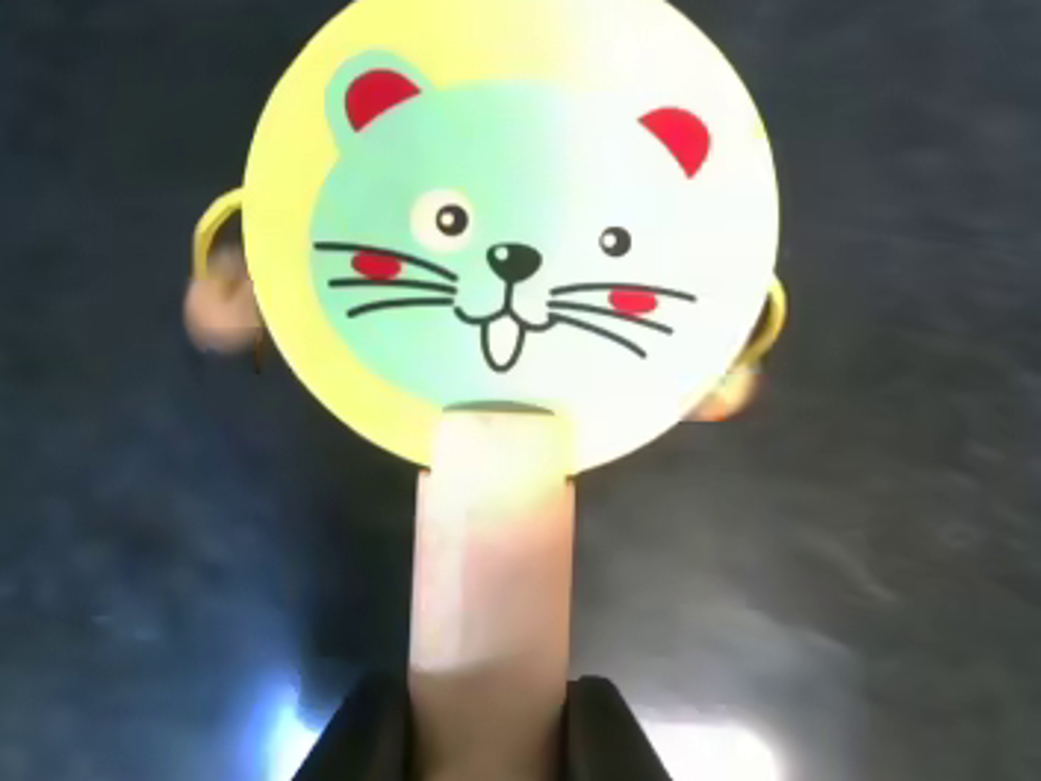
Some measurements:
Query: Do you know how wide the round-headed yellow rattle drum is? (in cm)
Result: 4.3 cm or so.
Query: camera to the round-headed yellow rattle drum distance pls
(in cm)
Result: Looks like 7.7 cm.
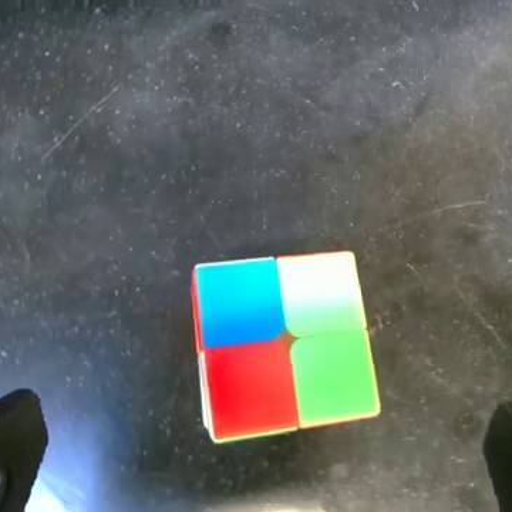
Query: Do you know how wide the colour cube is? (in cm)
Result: 4.9 cm or so.
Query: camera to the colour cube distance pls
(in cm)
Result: Looks like 13.3 cm.
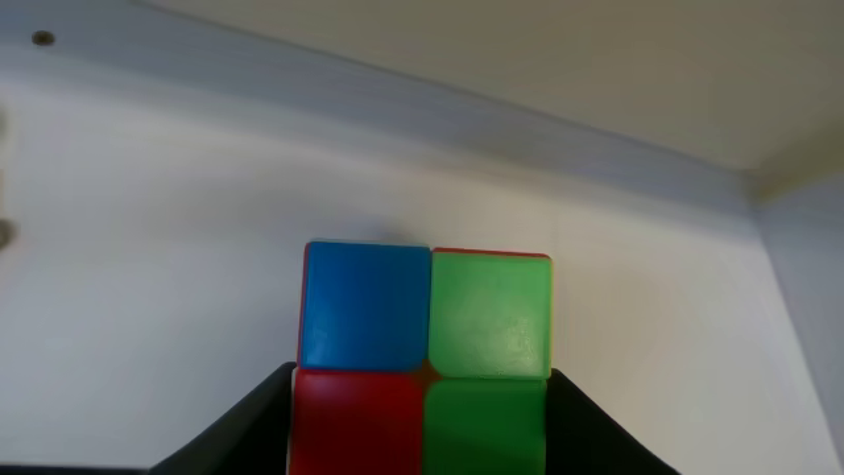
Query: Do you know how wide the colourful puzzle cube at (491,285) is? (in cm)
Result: 2.5 cm or so.
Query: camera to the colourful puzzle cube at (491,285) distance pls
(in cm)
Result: Looks like 9.1 cm.
